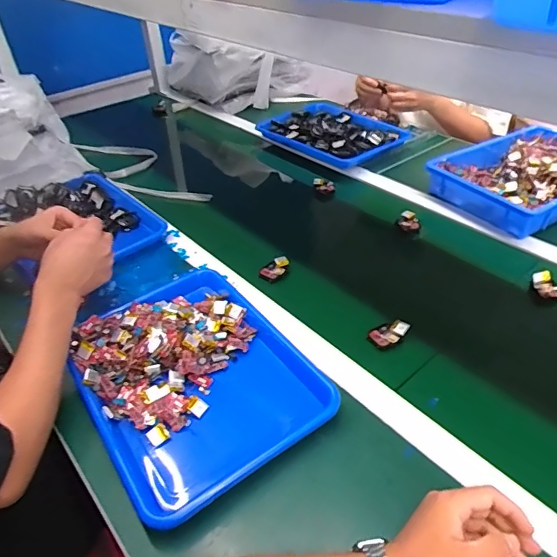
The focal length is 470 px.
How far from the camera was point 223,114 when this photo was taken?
4.337ft

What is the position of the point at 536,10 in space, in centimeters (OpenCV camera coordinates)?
(14.6, -15.1, 26.3)

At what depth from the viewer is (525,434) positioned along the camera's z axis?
0.548 metres

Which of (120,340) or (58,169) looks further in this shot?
(58,169)

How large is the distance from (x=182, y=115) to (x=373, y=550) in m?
1.275

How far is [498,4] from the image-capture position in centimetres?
27.9

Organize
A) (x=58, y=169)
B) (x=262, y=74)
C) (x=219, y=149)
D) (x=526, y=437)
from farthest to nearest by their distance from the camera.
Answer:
1. (x=219, y=149)
2. (x=262, y=74)
3. (x=58, y=169)
4. (x=526, y=437)

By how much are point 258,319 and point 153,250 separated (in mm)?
282

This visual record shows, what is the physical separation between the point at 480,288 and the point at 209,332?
444mm

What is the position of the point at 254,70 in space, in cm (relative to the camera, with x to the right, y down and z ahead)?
(-6.6, -56.7, 126.5)

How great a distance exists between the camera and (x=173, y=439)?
53.4 cm

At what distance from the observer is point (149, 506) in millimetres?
464

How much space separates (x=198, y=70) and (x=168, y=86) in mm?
190

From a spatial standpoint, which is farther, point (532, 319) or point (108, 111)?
point (108, 111)

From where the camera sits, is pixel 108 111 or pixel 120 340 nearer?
pixel 120 340

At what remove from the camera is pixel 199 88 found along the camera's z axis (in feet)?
4.541

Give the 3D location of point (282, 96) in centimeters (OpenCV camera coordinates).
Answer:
(1.3, -53.1, 135.9)

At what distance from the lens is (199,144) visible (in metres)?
1.445

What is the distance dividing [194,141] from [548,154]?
97.6 cm

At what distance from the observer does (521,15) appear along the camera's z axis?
0.273 metres

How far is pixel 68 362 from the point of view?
1.937 ft

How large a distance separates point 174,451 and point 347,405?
0.205 meters

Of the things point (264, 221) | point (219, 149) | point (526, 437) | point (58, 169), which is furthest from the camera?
point (264, 221)
